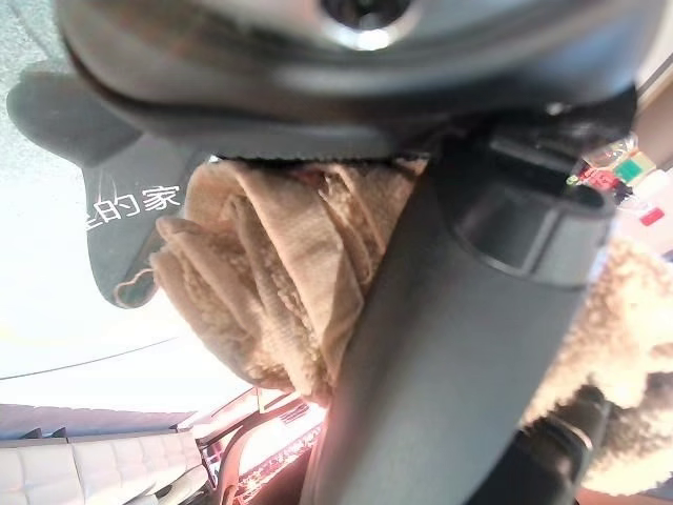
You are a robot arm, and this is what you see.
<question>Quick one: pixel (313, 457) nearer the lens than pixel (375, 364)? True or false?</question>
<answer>false</answer>
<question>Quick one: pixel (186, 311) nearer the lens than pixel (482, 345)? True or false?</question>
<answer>false</answer>
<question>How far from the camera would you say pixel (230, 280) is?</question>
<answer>about 0.085 metres</answer>
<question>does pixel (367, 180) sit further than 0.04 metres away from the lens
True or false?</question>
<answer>true</answer>
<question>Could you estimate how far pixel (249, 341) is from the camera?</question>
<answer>about 0.088 metres</answer>
